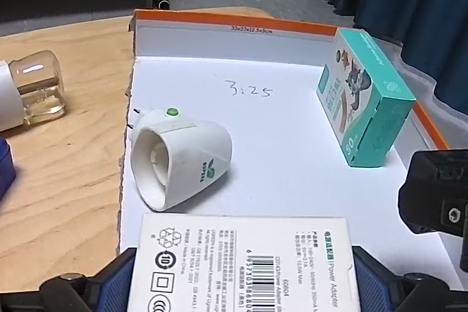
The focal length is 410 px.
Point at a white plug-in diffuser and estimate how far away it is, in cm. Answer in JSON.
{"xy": [181, 162], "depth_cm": 22.0}
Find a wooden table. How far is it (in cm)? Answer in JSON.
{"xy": [70, 171], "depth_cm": 25.9}
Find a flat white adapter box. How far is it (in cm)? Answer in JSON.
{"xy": [244, 290], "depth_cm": 11.5}
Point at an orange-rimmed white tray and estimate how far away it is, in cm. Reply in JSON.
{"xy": [275, 35], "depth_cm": 37.2}
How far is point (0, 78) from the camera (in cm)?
24.3
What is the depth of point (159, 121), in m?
0.24
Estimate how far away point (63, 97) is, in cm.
29.4
